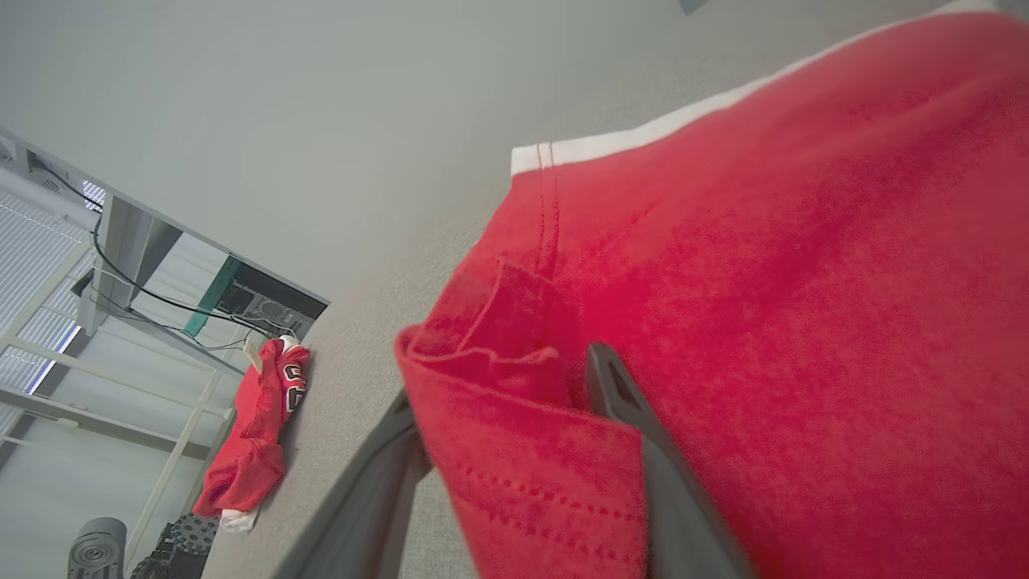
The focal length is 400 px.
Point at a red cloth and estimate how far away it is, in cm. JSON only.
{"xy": [244, 475], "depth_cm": 30.6}
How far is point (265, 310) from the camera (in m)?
1.334
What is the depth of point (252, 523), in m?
0.329
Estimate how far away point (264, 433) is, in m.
0.334
